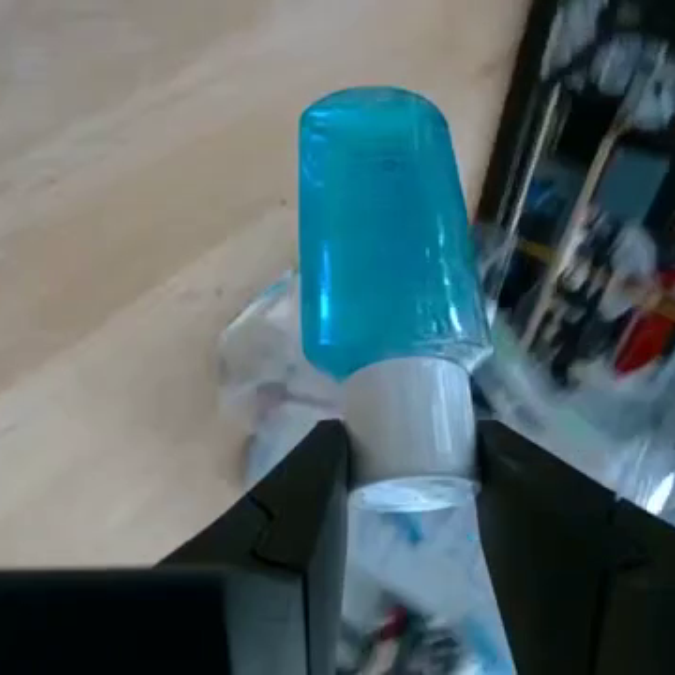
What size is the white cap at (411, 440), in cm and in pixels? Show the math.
True size ~ 2.6 cm
Edge pixels: (404, 358), (417, 511)
Size in pixels = sqrt((417 - 404)**2 + (511 - 358)**2) = 154 px
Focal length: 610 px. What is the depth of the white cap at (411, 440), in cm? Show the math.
Distance from the camera = focal length * true size / size in pixels = 610 * 2.6 / 154 = 10.3 cm
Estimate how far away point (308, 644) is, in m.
0.062
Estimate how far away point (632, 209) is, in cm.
203.3
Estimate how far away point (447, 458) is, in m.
0.095
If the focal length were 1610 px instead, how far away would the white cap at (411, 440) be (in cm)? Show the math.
Distance from the camera = focal length * true size / size in pixels = 1610 * 2.6 / 154 = 27.2 cm
